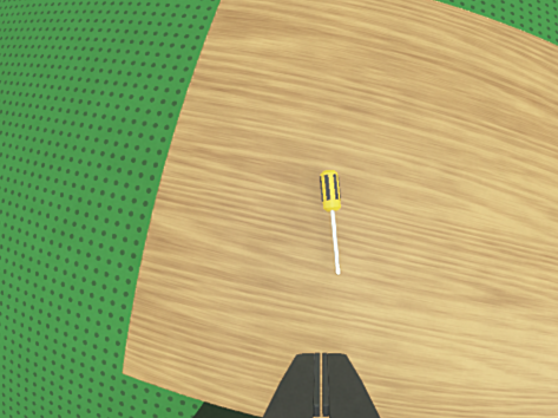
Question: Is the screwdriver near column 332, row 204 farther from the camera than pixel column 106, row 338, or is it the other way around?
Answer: pixel column 106, row 338

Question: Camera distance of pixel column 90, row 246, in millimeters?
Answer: about 1219 millimeters

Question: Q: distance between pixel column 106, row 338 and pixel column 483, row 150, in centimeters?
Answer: about 124.5 centimeters

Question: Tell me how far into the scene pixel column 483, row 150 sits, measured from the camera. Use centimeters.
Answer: about 39.1 centimeters

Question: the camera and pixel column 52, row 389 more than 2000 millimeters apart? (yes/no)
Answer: no

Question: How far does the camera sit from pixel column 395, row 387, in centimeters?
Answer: about 37.1 centimeters

